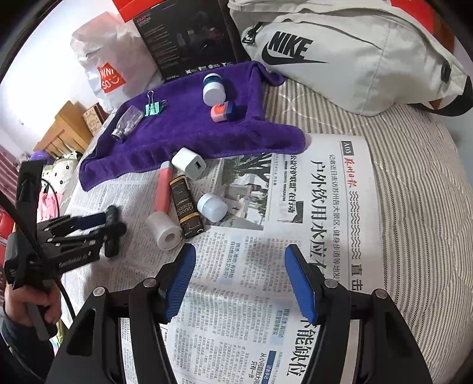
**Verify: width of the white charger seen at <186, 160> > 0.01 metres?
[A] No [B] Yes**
B

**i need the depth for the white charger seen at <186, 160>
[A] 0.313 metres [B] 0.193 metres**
B

